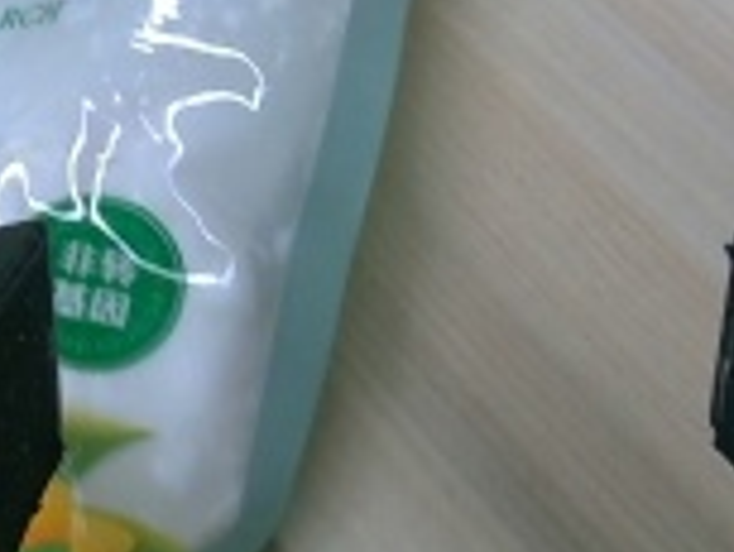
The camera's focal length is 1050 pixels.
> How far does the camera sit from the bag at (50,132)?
151mm
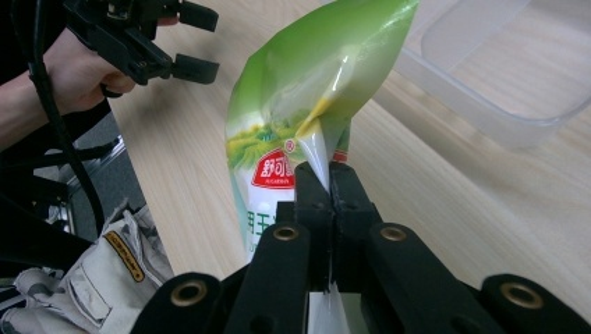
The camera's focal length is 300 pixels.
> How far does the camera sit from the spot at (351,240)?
76mm
